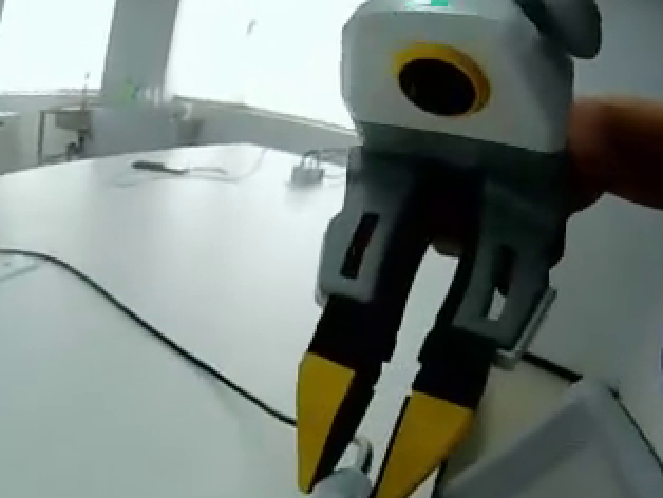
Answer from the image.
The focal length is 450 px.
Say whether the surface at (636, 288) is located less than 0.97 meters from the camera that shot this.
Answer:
no
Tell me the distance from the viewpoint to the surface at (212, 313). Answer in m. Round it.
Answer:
Its depth is about 0.5 meters.
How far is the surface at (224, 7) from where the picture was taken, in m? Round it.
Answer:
It's about 2.7 meters away.
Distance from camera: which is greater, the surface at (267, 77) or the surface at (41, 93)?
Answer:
The surface at (41, 93) lies farther out.
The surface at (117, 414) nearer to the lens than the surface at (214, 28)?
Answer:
yes
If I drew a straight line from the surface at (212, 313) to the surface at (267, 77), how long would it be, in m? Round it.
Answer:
Around 2.6 meters.
